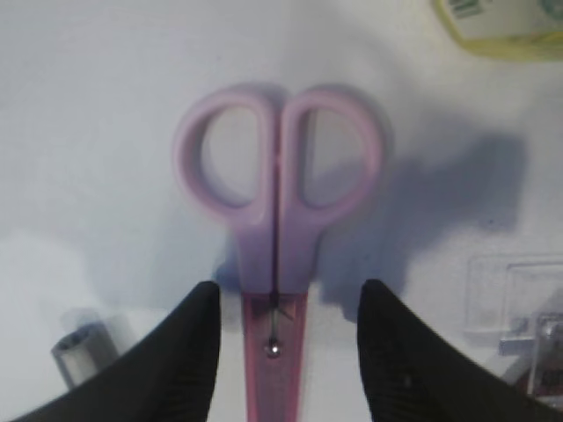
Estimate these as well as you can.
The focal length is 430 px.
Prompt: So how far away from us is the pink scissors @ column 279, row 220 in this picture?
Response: 116 mm

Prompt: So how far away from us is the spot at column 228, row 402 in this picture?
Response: 134 mm

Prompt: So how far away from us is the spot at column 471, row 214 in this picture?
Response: 118 mm

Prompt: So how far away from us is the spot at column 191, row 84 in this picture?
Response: 108 mm

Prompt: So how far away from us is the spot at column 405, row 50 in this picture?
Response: 106 mm

